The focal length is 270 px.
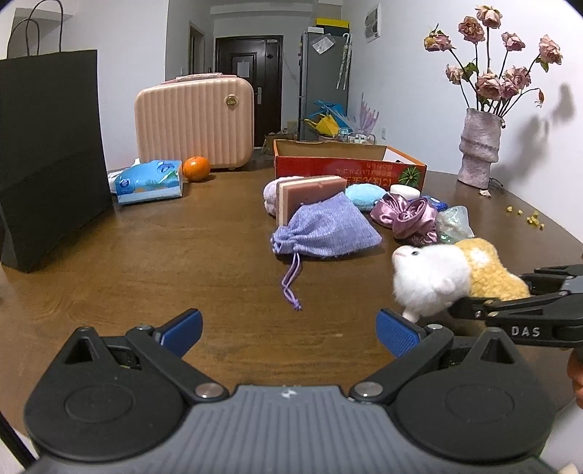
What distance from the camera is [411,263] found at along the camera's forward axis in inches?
7.82

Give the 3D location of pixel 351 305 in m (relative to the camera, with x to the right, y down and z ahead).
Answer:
(0.061, 0.061, 0.263)

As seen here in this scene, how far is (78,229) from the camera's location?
1.263 ft

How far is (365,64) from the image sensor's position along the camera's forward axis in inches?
85.26

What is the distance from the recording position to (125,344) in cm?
8.0

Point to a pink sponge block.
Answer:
[310, 197]

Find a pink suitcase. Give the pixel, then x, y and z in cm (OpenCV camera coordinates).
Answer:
[197, 120], at (-22.6, -29.9, 58.7)

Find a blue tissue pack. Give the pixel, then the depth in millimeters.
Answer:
(149, 181), 464 millimeters

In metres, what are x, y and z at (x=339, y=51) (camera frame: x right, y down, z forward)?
(0.574, -2.250, 2.573)

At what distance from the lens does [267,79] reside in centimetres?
421.7

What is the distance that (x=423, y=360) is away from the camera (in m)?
0.07

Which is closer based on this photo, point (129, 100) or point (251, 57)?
point (129, 100)

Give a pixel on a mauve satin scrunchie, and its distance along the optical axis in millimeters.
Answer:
(408,219), 334 millimeters

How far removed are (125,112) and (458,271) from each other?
3.22 metres

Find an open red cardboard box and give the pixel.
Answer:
(346, 168)

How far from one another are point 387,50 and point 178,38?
2.31m

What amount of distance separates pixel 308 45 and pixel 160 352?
11.108 feet

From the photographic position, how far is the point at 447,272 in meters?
0.18

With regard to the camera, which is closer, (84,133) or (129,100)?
(84,133)

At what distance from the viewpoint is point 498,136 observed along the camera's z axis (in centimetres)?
59.7

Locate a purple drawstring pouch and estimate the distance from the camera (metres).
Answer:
[324,230], 0.325 metres

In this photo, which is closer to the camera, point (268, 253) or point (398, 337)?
point (398, 337)

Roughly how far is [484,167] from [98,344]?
928mm
